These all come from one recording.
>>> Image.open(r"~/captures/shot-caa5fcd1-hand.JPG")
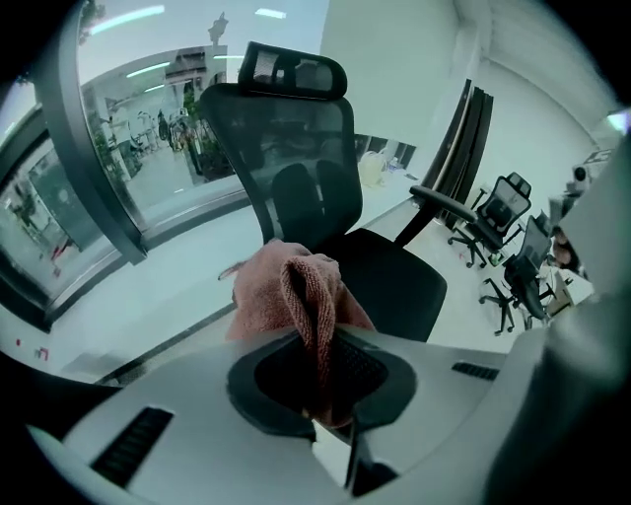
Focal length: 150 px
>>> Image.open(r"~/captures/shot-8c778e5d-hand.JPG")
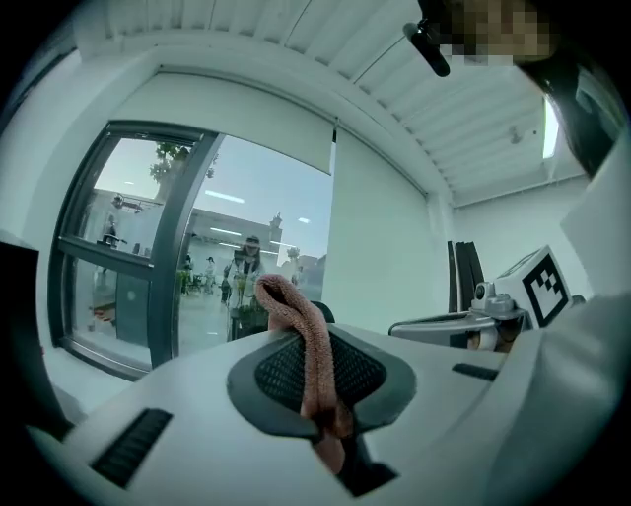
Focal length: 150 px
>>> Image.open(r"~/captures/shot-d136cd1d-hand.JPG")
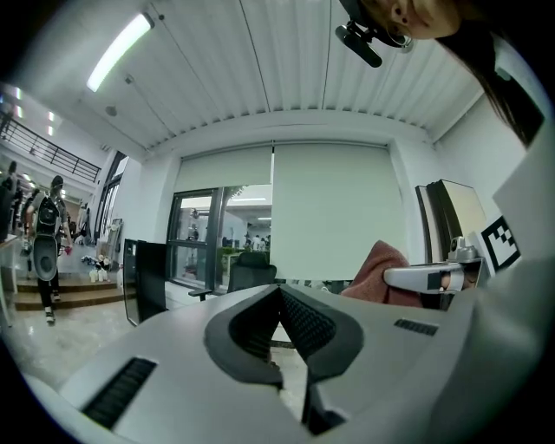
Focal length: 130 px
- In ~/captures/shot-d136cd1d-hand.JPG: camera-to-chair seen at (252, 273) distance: 1.342 meters
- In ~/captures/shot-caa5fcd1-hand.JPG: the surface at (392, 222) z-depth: 1.475 meters
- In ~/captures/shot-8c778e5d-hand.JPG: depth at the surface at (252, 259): 0.818 meters
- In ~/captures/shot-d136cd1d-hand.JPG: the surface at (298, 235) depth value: 1.483 meters
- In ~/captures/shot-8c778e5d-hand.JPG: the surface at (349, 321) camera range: 0.928 meters
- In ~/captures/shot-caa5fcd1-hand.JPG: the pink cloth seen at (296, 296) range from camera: 0.093 meters
